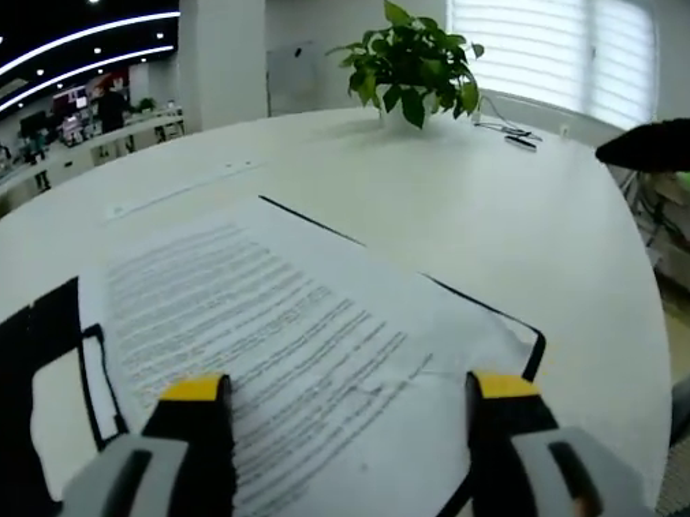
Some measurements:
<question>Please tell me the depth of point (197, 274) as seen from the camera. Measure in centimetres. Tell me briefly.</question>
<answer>Around 18.7 centimeters.</answer>
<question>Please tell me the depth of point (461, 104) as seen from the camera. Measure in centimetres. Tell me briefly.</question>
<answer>Around 66.9 centimeters.</answer>
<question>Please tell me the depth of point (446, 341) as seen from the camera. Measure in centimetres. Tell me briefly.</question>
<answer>Around 13.8 centimeters.</answer>
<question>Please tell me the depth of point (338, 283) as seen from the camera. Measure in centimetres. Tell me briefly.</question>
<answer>Around 18.1 centimeters.</answer>
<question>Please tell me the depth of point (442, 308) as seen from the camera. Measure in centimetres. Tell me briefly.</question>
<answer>Around 15.9 centimeters.</answer>
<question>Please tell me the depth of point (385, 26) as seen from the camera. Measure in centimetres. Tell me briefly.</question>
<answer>Around 198.3 centimeters.</answer>
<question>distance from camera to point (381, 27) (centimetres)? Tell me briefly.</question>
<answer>201.3 centimeters or so.</answer>
